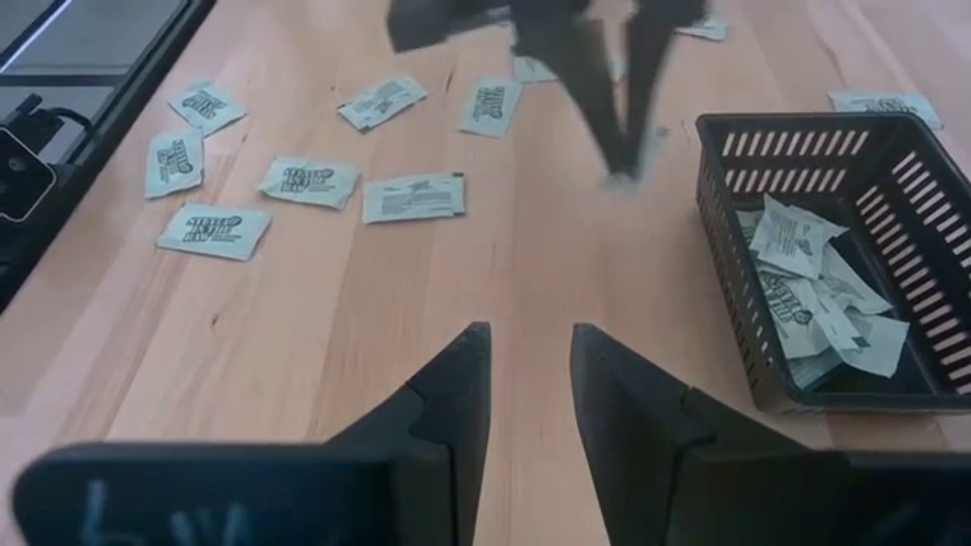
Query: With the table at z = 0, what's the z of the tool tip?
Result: 12.3 centimeters
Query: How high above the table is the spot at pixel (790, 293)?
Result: 2.3 centimeters
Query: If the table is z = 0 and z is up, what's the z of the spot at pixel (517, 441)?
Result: 0.0 centimeters
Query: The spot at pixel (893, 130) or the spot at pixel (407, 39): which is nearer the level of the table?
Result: the spot at pixel (893, 130)
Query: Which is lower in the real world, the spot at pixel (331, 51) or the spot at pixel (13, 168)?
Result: the spot at pixel (331, 51)
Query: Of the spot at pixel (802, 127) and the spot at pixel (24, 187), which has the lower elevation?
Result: the spot at pixel (24, 187)
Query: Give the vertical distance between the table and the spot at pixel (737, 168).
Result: 2.3 centimeters
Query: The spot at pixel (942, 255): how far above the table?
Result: 3.2 centimeters
